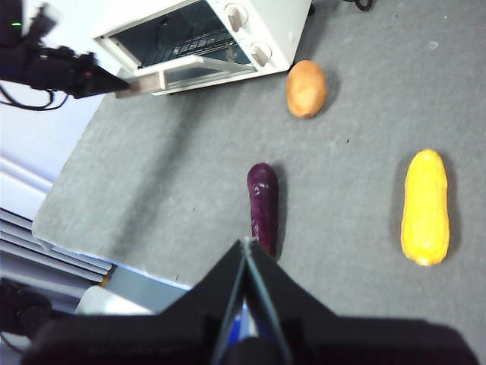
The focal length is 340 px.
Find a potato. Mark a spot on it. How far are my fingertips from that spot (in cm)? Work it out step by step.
Where the fingertips would meet: at (248, 247), depth ≈ 13.4 cm
Potato: at (306, 88), depth ≈ 50.2 cm
Forward = object depth - fingertip depth = 50.2 - 13.4 = 36.8 cm
Right of the fingertips ≈ 8.4 cm
Down from the fingertips ≈ -16.2 cm
Straight-line distance = sqrt(forward^2 + right^2 + down^2) = sqrt(36.8^2 + 8.4^2 + (-16.2)^2) = 41.1 cm
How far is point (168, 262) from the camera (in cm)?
55.5
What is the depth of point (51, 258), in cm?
156.9
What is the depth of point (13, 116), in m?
1.318
